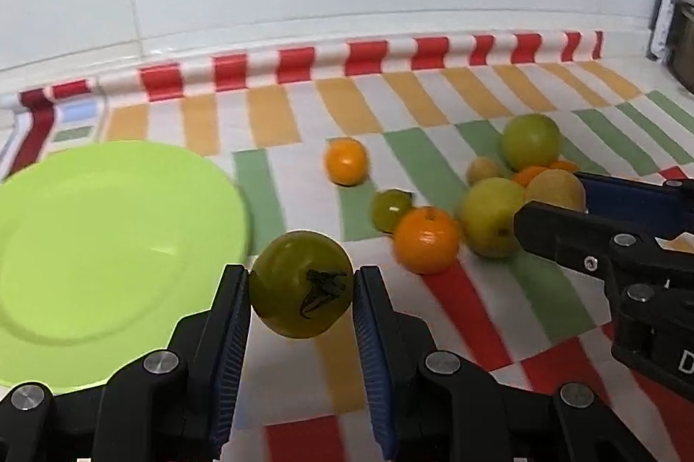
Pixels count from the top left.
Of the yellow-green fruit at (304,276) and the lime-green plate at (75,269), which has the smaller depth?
the yellow-green fruit
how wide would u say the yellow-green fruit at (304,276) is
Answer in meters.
0.029 m
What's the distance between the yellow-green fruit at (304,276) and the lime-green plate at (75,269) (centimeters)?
21.3 cm
